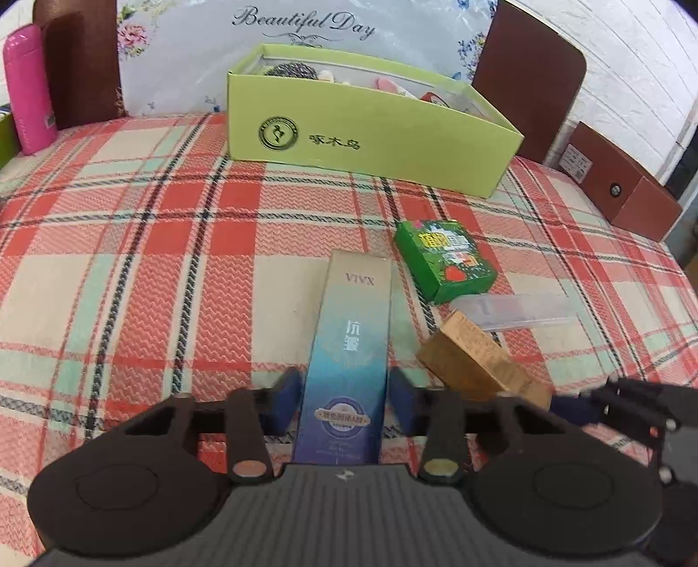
I need to know which is nearer the camera, pixel (143, 184) or pixel (553, 382).
Options: pixel (143, 184) | pixel (553, 382)
pixel (553, 382)
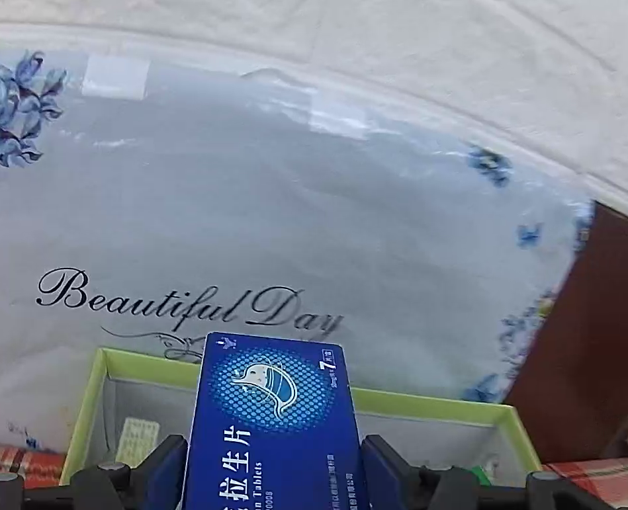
I need to know which is nearer the camera, pixel (421, 139) or pixel (10, 159).
Options: pixel (10, 159) | pixel (421, 139)
pixel (10, 159)
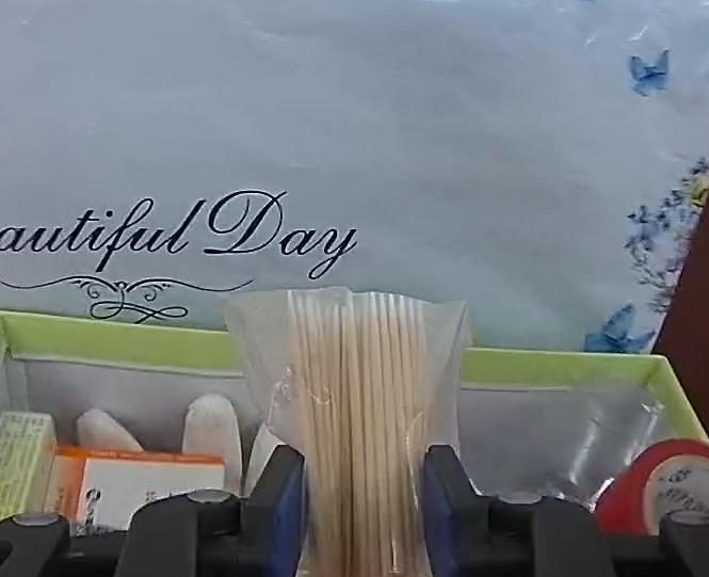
I need to know which is nearer the camera, pixel (70, 137) or pixel (455, 186).
Options: pixel (70, 137) | pixel (455, 186)
pixel (70, 137)
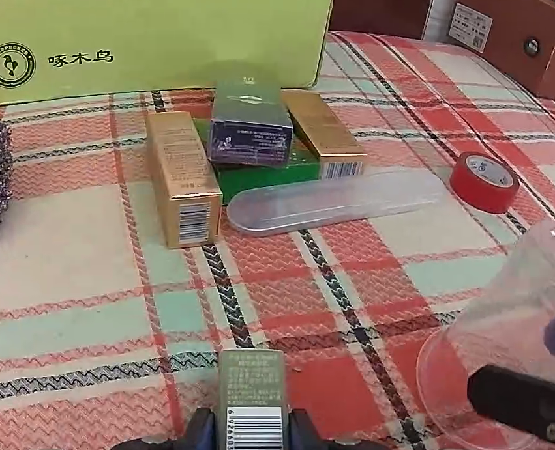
I need to know which is nearer the camera, pixel (542, 160) or pixel (8, 278).
Options: pixel (542, 160) | pixel (8, 278)
pixel (8, 278)
